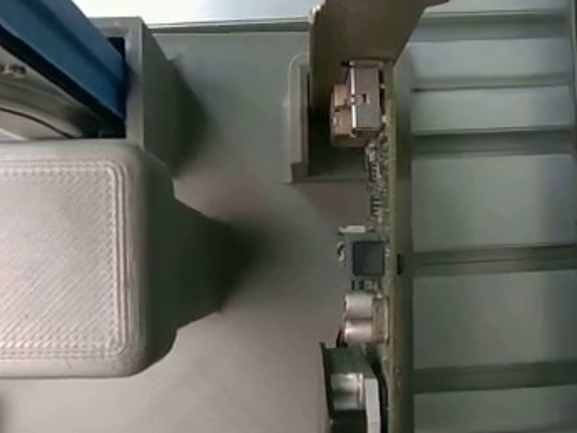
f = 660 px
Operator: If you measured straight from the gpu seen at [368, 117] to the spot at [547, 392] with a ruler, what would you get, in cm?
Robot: Roughly 13.3 cm
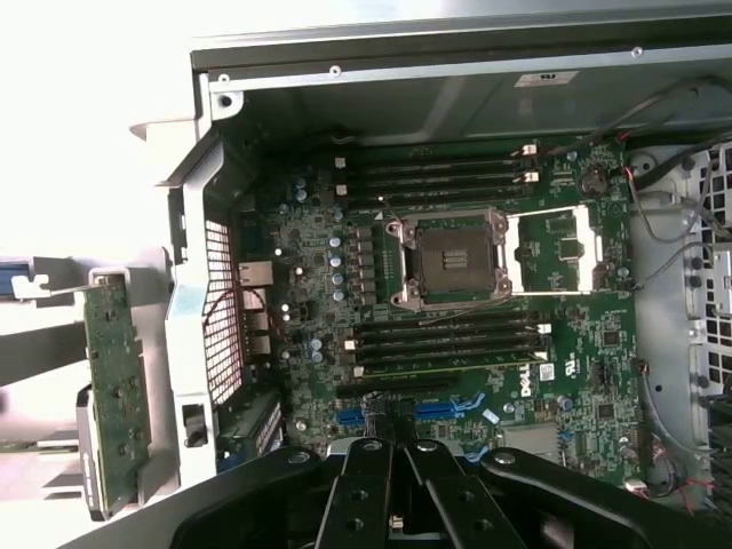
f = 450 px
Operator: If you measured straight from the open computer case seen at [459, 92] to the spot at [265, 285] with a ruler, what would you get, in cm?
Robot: Roughly 18.0 cm
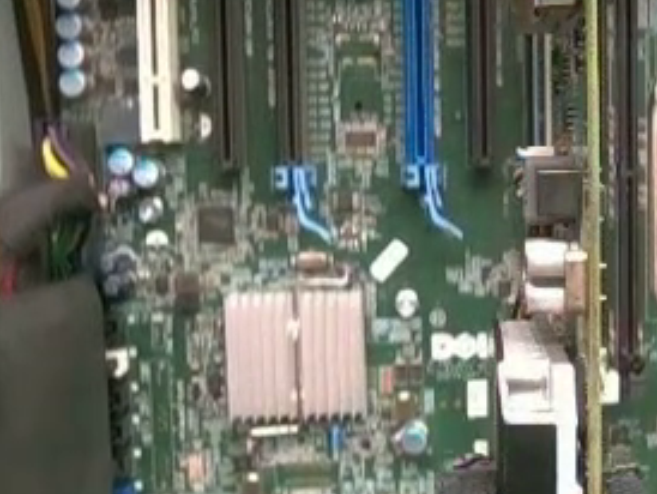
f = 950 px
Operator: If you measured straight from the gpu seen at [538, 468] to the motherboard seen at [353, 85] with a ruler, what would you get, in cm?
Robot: Roughly 20.2 cm
